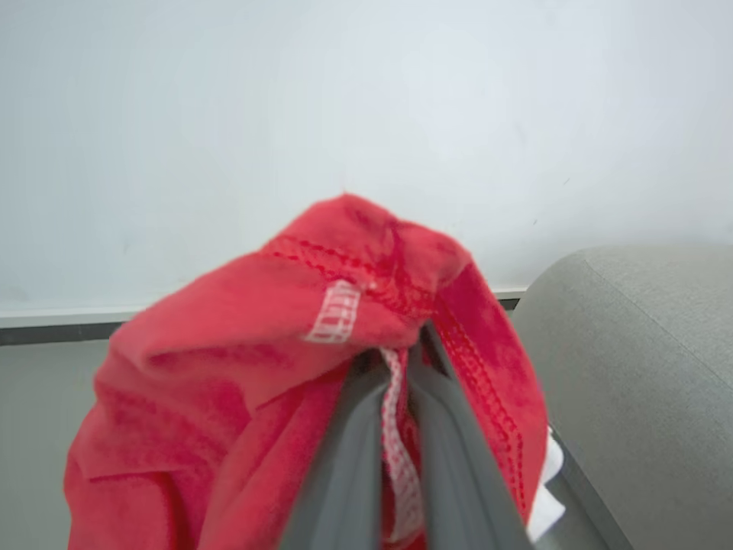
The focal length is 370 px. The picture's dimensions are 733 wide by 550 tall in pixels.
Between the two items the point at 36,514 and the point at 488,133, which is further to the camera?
the point at 488,133

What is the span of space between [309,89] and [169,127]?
0.194 metres

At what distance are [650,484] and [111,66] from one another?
808 millimetres

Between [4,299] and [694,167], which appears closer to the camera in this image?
[4,299]

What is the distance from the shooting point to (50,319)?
0.617 metres

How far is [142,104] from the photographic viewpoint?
49.1 cm

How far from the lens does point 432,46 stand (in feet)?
1.758

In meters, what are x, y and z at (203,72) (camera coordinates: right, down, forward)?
(-0.206, -0.257, 0.487)

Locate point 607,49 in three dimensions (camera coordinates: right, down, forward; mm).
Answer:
(404, -380, 599)

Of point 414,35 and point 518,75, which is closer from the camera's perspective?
point 414,35

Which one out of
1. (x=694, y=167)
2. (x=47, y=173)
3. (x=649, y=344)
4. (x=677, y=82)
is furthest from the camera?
(x=694, y=167)

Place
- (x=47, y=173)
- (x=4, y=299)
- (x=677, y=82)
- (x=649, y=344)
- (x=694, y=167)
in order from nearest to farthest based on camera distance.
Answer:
1. (x=649, y=344)
2. (x=47, y=173)
3. (x=4, y=299)
4. (x=677, y=82)
5. (x=694, y=167)

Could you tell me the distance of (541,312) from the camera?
0.569 m

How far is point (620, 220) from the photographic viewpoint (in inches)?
33.88

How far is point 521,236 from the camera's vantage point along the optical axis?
0.810 metres

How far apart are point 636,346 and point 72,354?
2.830 ft

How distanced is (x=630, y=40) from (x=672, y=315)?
19.08 inches

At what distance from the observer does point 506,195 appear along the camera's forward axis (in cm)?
73.0

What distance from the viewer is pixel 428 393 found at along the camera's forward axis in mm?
77

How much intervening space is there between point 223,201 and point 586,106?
0.651 meters

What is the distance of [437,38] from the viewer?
53.1cm

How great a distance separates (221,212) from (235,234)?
4.4 centimetres

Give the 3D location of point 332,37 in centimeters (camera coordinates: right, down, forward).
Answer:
(-4.4, -31.3, 49.9)
